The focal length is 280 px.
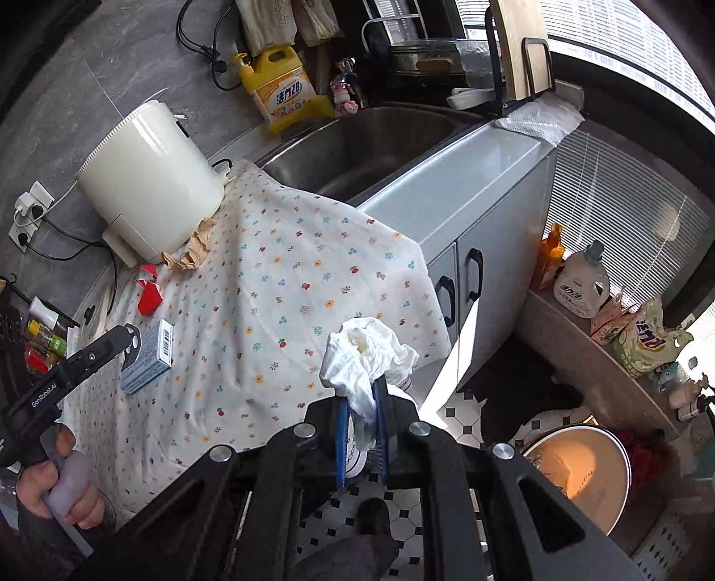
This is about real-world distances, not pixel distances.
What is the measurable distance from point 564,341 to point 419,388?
56.2 centimetres

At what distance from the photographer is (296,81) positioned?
461 mm

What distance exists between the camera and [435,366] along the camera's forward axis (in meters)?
0.535

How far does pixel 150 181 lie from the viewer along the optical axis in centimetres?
29.9

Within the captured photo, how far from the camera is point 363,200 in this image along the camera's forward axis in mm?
289

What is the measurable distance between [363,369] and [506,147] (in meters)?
0.348

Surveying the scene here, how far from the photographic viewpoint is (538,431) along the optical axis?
79.9cm

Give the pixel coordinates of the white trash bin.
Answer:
(581,469)

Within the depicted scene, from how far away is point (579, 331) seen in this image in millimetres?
610

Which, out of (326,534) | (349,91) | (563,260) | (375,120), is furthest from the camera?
(326,534)

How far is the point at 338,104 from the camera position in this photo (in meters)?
0.394

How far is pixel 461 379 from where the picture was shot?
0.822m

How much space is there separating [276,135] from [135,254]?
42.3 cm

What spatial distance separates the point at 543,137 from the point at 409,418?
407 millimetres

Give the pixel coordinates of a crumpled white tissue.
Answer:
(364, 353)

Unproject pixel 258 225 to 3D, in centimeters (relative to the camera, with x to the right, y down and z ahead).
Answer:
(-12.1, -10.1, 31.5)

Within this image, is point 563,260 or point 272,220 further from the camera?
point 563,260

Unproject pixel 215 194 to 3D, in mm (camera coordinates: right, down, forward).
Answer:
(-247, -195, 404)

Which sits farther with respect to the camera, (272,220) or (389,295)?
(272,220)
